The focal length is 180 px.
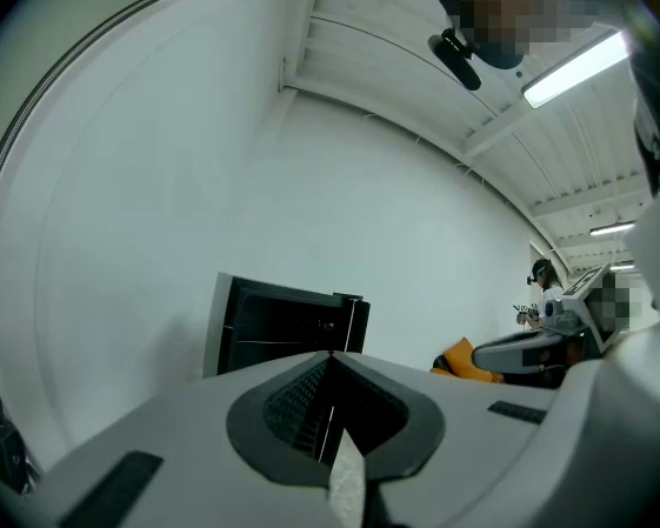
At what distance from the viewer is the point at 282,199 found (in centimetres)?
116.1

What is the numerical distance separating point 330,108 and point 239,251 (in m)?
1.524

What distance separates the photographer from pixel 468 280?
58.83 inches

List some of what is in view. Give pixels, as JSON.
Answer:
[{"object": "fridge", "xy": [284, 331]}]

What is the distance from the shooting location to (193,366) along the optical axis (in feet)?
2.658

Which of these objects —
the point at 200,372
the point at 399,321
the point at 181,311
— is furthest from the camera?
the point at 399,321

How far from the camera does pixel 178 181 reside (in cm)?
50.2

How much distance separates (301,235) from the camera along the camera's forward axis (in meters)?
1.177

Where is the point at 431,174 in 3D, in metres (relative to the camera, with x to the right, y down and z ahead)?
(1.009, -0.888, 1.517)

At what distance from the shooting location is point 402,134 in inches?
59.18

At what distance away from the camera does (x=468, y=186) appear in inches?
64.98

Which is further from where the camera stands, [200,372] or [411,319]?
[411,319]

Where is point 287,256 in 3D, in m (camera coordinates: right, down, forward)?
(-0.277, -0.046, 1.143)

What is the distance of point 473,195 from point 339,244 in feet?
5.802

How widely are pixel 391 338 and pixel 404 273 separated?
1.679ft

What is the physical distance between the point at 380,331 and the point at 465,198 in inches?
66.26

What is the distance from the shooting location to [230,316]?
1.114 feet

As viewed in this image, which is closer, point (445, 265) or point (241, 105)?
point (241, 105)
